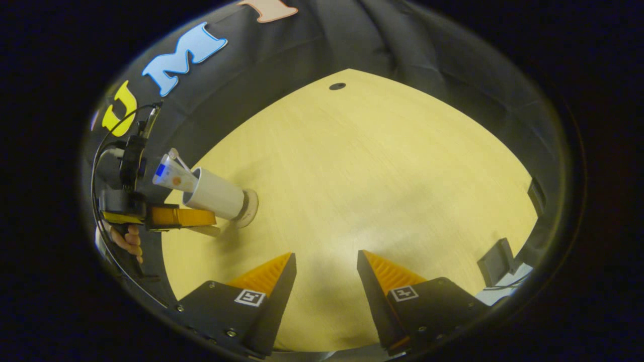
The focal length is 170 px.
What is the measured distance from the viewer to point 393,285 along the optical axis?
81 millimetres

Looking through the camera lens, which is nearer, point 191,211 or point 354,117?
point 191,211

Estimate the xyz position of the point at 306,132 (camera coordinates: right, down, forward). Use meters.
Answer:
(-0.038, -0.137, 0.358)

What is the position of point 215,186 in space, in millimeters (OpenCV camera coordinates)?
(-178, 3, 227)

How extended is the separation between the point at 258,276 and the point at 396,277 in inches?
4.01

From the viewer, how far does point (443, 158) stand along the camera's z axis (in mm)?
207

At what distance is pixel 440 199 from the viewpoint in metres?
0.182

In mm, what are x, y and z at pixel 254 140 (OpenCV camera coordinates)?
(-204, -153, 437)

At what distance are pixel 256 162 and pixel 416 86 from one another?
72.4 cm

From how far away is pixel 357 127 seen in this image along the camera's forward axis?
1.012 feet

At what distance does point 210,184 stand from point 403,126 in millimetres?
365

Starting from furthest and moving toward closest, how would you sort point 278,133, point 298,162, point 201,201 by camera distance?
point 278,133 → point 298,162 → point 201,201

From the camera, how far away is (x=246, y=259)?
24.5 centimetres

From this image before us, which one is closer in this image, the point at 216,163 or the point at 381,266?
the point at 381,266

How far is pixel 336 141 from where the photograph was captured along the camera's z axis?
0.309 m

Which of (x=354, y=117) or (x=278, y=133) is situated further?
(x=278, y=133)

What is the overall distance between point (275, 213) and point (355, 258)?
0.525 ft

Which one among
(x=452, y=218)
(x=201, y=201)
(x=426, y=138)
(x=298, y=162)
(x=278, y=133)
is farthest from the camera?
(x=278, y=133)

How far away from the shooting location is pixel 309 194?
0.877 ft

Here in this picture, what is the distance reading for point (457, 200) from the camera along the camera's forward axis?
6.70 inches

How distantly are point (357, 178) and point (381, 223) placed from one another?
8.8cm

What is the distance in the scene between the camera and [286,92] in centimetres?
54.1

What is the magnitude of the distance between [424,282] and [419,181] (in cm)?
17.7
